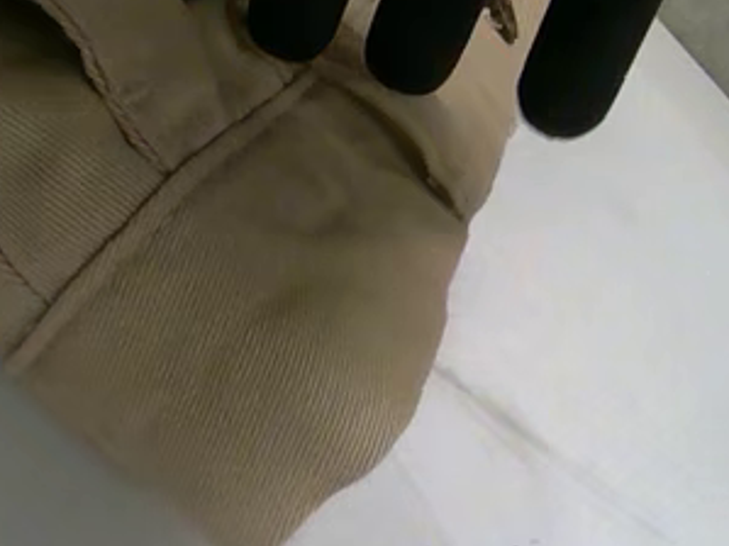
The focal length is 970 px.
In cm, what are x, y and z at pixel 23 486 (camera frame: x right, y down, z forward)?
(-8.6, 5.4, 23.8)

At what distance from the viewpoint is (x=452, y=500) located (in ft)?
1.061

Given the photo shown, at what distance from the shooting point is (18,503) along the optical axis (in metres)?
0.235

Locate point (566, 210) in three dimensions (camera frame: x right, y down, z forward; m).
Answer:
(0.092, -0.030, 0.461)

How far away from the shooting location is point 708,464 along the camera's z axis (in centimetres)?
41.4

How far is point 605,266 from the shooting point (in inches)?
17.82

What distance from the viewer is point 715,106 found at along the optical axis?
63.9 cm

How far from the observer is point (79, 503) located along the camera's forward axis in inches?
9.63

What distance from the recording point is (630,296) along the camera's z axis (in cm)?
44.9

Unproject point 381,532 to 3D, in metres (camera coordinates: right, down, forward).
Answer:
(0.004, 0.077, 0.299)

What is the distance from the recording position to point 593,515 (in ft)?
1.190

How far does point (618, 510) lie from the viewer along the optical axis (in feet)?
1.218
